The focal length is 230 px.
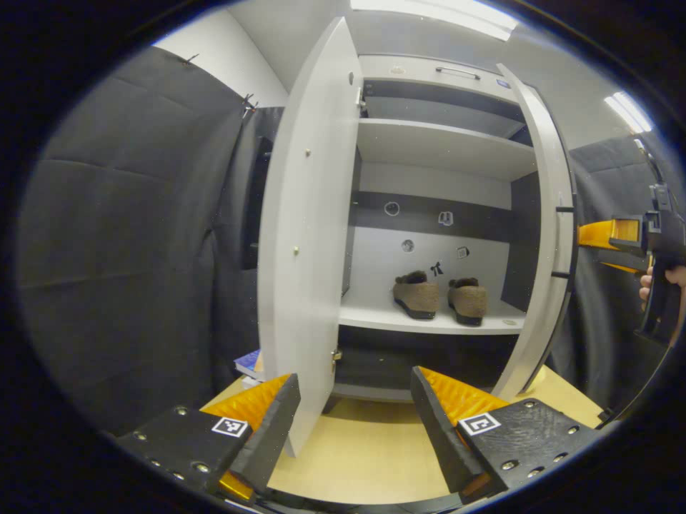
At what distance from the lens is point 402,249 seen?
2.257 feet

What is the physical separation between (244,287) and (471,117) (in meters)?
1.184

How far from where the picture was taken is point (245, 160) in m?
1.026

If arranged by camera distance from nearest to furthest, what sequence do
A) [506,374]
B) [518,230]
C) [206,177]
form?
[506,374] → [518,230] → [206,177]

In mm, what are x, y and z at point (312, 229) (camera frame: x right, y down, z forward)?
(-33, -33, 241)

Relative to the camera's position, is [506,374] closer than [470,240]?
Yes

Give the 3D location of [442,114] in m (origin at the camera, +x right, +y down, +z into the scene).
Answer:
(0.256, -0.423, 0.441)

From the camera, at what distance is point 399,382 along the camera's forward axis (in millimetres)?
468

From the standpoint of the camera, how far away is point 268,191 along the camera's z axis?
164 millimetres

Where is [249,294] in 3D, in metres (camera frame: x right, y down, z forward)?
(-0.462, 0.209, 1.048)

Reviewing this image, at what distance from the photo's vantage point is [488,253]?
0.631 m

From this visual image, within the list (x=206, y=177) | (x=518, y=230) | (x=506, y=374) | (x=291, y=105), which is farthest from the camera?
(x=206, y=177)

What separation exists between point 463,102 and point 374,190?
1.358 ft

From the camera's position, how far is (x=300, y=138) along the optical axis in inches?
6.92

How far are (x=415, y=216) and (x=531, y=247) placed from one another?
380mm

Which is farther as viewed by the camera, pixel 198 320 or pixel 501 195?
pixel 198 320

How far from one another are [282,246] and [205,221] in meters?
0.988

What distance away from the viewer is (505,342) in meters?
0.491

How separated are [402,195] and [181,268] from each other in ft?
3.091

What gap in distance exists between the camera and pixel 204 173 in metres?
0.869

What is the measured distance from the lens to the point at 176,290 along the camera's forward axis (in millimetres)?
789

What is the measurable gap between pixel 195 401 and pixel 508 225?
165.4 centimetres

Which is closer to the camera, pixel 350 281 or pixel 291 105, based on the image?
pixel 291 105
